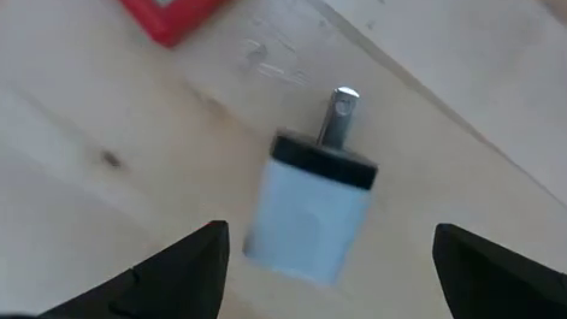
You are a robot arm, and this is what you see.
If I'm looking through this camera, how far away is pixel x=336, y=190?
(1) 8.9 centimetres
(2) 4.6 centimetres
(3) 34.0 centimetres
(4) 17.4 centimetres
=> 1
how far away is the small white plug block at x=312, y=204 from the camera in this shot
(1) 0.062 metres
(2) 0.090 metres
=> 2
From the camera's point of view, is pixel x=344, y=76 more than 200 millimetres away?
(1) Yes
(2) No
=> 2
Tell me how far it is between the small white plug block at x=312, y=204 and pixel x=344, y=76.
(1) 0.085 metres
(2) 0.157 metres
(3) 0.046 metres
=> 3
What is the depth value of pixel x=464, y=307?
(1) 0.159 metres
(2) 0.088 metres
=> 2
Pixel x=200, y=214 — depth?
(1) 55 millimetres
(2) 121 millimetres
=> 2
